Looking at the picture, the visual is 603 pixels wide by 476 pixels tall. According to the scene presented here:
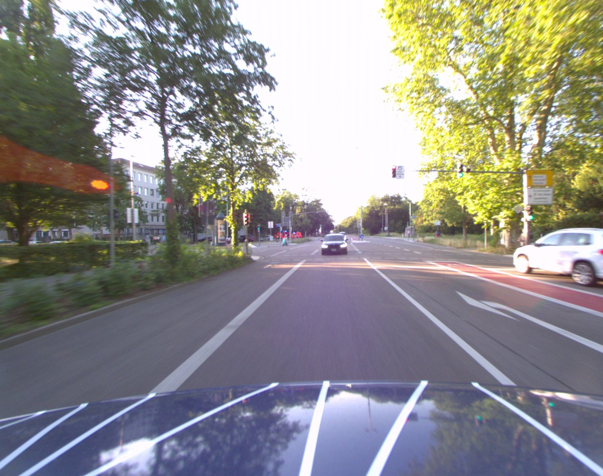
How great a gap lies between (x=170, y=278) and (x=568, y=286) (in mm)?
12595

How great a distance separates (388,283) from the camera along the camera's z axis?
8922mm

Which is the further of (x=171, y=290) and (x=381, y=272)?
(x=381, y=272)

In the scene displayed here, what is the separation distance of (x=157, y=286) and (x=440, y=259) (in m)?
14.8

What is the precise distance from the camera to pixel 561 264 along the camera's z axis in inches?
324

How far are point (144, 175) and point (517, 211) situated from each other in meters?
76.3

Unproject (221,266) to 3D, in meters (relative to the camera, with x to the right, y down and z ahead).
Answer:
(-3.56, 1.30, 13.54)

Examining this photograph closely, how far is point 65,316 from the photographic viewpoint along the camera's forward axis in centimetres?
651

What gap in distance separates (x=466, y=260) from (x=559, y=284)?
761 cm

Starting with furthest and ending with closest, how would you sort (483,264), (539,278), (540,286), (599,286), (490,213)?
(490,213) → (483,264) → (539,278) → (540,286) → (599,286)

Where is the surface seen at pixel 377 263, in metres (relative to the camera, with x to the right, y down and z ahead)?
(3.93, 1.30, 14.55)

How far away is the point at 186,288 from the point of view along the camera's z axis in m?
10.0

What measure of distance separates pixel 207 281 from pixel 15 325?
18.8 ft

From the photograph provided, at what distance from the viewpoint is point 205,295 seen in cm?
876

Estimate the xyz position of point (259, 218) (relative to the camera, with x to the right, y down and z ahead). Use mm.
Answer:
(-8240, -3930, 60186)

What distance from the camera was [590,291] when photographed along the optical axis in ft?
24.0

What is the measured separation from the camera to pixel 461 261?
15690 millimetres

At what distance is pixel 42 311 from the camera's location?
18.9 feet

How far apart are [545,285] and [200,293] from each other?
10695 millimetres

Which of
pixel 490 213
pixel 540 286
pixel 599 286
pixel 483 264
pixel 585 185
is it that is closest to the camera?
pixel 599 286

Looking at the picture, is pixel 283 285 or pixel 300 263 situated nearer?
pixel 283 285

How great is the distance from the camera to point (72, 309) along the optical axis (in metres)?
6.58
